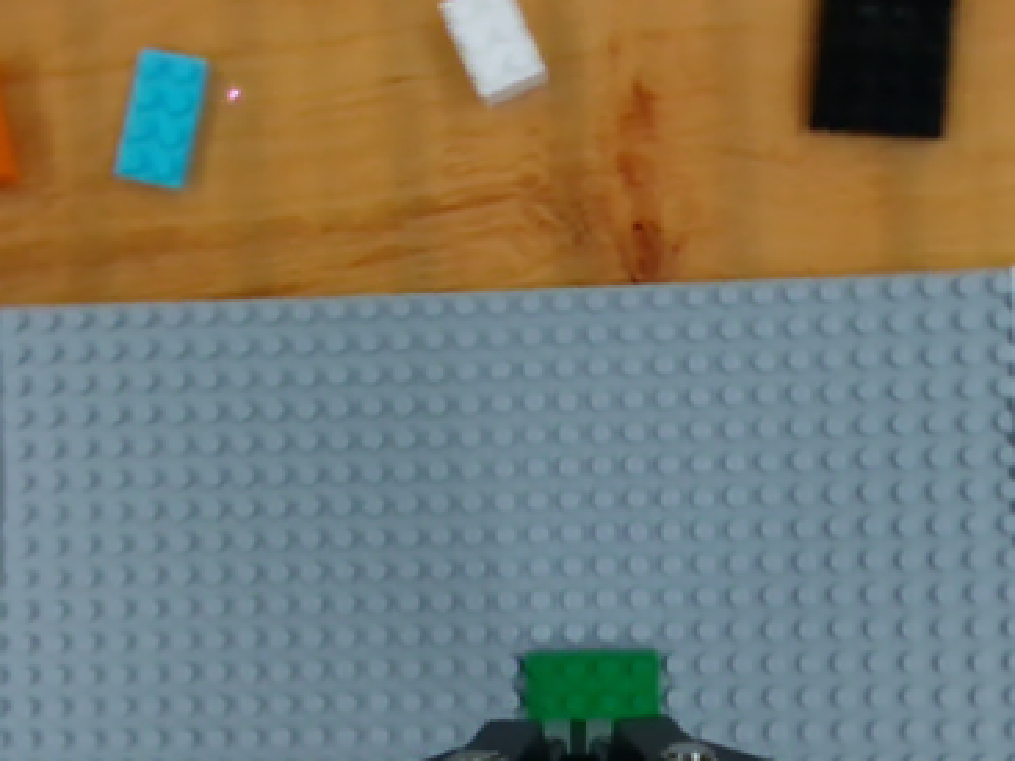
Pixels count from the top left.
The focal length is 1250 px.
Q: Counting pixel columns from the left edge, does the blue brick at (164, 114) sit in a lower-numbered column than the grey baseplate at (341, 496)?
A: yes
Q: Slicing the image top to bottom at a point between the grey baseplate at (341, 496) and the green block at (582, 682), would the grey baseplate at (341, 496) be in the left or right half?
A: left
Q: Consider two statements: the blue brick at (164, 114) is to the right of the green block at (582, 682), and the blue brick at (164, 114) is to the left of the green block at (582, 682). Which statement holds, the second claim or the first claim?
A: the second claim
